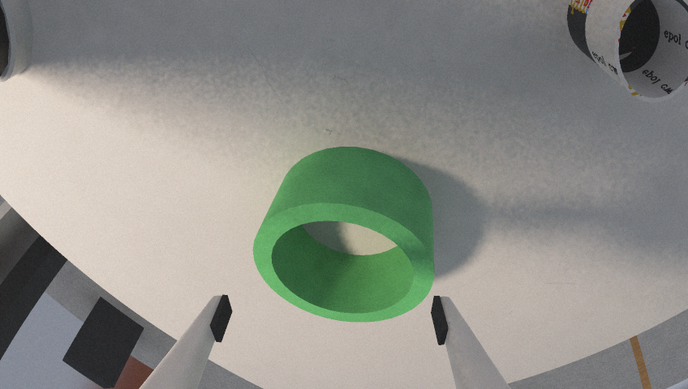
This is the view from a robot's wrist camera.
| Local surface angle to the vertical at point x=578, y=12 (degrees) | 2 |
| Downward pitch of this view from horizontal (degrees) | 50 |
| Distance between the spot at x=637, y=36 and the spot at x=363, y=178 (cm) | 15 |
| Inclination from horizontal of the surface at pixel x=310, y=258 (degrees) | 90 |
